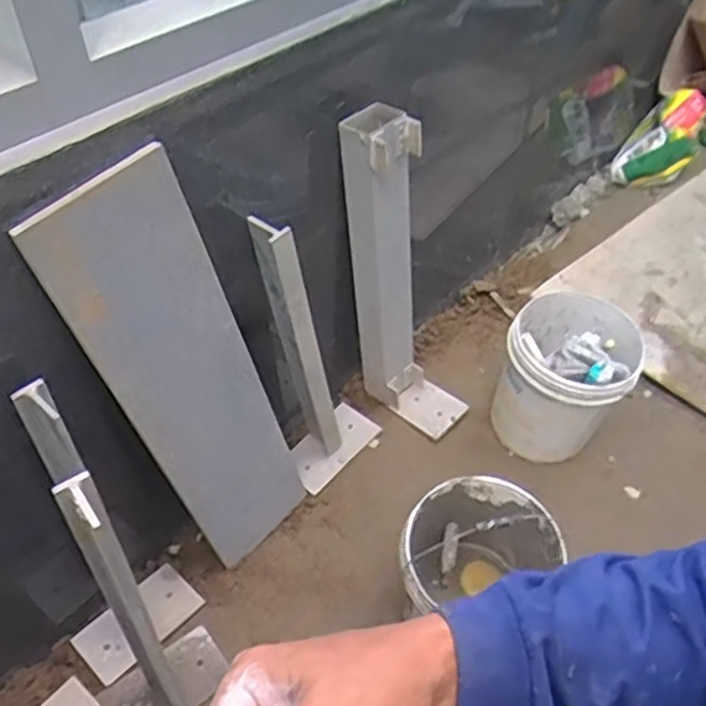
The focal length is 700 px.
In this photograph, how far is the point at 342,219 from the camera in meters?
1.558

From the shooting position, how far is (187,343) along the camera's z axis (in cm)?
122.6

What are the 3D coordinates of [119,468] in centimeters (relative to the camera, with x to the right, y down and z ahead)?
(-50.8, 25.2, 152.6)

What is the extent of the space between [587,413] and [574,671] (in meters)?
1.403

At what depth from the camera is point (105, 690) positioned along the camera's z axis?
1.393 meters

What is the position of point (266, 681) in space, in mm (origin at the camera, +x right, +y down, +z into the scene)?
(-39, 150, 320)

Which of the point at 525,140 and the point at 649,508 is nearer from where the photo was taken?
the point at 649,508

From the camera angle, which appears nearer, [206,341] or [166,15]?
[166,15]

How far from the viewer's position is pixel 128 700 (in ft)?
4.503

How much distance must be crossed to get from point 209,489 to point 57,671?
0.479m

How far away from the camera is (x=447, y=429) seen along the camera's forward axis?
1.828 meters

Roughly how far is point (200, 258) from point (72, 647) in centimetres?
87.1

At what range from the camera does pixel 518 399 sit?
5.575 feet

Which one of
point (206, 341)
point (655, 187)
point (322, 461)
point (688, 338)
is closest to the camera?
point (206, 341)

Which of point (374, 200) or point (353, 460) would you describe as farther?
point (353, 460)

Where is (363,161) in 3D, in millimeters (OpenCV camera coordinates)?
(21, -384, 1409)

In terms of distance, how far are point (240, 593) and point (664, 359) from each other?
1312 mm

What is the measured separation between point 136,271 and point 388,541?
833mm

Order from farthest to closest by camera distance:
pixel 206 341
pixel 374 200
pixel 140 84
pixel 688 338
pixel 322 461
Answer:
pixel 688 338 → pixel 322 461 → pixel 374 200 → pixel 206 341 → pixel 140 84

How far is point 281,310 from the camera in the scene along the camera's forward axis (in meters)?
1.436

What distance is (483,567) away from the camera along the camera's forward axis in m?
1.504

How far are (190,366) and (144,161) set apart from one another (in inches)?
14.67

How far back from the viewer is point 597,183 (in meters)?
2.669
